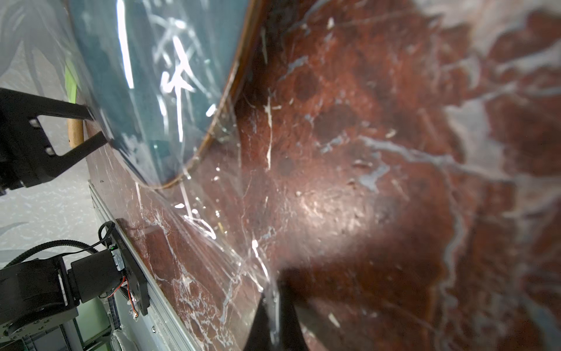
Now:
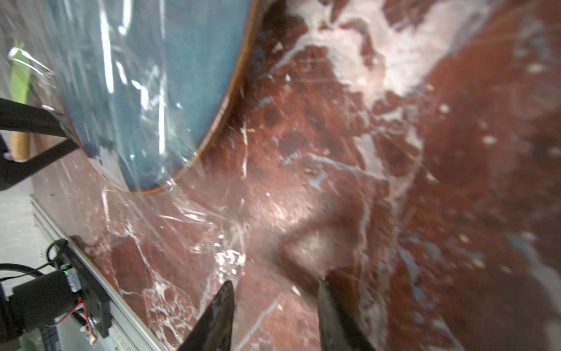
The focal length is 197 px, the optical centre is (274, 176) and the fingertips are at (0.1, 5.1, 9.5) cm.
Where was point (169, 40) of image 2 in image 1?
out of view
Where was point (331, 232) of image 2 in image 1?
[392, 254]
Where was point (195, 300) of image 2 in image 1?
[218, 301]
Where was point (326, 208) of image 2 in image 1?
[385, 219]
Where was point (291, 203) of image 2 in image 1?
[331, 206]
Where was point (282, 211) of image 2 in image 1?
[317, 216]
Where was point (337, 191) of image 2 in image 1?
[407, 194]
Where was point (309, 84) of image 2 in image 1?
[366, 27]
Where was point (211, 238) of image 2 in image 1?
[231, 240]
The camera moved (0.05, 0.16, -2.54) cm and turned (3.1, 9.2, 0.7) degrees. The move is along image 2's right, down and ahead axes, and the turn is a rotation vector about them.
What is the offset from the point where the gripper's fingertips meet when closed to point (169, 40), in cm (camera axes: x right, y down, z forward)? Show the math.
Same point in image 1: out of view, so can't triangulate
Depth by eye ≈ 9.1 cm
Right of the camera ≈ -4.8 cm
Down from the camera ≈ -5.9 cm
From the fingertips = (right, down, depth) - fingertips = (-4.8, -5.9, 9.1) - (0.1, 5.1, 9.5) = (-4.9, -11.0, -0.4) cm
Would the fingertips close on that exact spot? no
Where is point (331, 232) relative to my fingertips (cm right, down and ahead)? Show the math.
Same point in image 1: (392, 254)
Lens distortion: small
Corrected for the turn = (392, 254) rotated by (-3.1, -9.2, -0.7) degrees = (355, 259)
Disparity in y = 259 - 232 = 27 px
Pixels from centre = 259 - 176 = 83 px
Depth = (focal length × move down - pixels from centre × move ahead) / disparity = (197 × 0.16 - 83 × (-2.54)) / 27 = (31.52 - (-210.82)) / 27 = 242.34 / 27 = 9.0 cm
Right of the camera = (x - centre x) × depth / focal length = (331 - 274) × 9.0 / 197 = 2.6 cm
Down from the camera = (y - centre y) × depth / focal length = (232 - 176) × 9.0 / 197 = 2.6 cm
From the fingertips = (right, down, depth) - fingertips = (2.6, 2.6, 9.0) - (0.1, 5.1, 9.5) = (2.5, -2.5, -0.5) cm
Would the fingertips close on that exact spot? no
